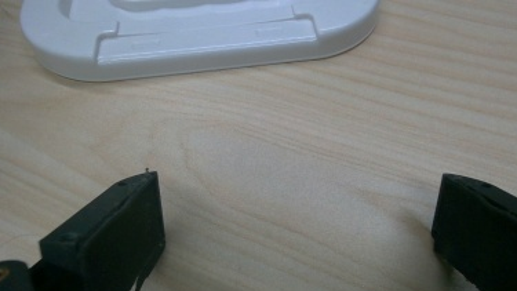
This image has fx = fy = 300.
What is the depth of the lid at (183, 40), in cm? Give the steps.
Physical span ≈ 14.4 cm
Opposite edges: (28, 40), (361, 40)
Apparent span = 361 - 28 = 333 px
Depth = focal length · physical span / apparent span = 300 · 14.4 / 333 = 13.0 cm
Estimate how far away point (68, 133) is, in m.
0.118
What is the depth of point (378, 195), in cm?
10.5
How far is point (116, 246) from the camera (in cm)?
6.0
